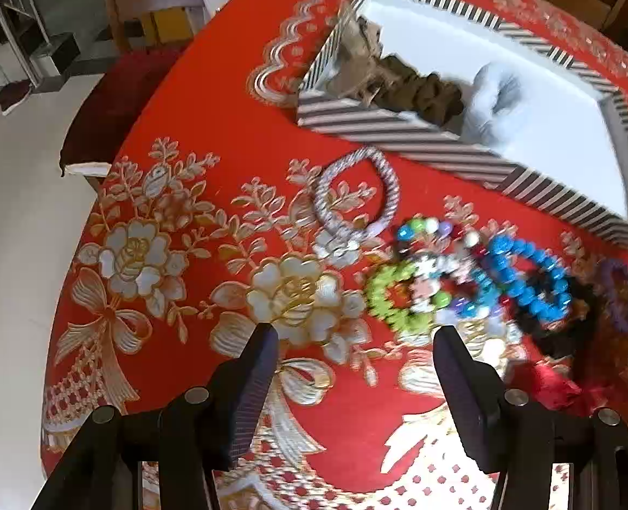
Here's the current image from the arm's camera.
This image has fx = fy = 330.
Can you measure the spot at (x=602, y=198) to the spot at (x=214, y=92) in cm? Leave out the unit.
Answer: 34.8
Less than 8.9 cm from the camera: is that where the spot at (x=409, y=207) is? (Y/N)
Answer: N
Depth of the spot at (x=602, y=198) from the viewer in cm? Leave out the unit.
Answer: 21.7
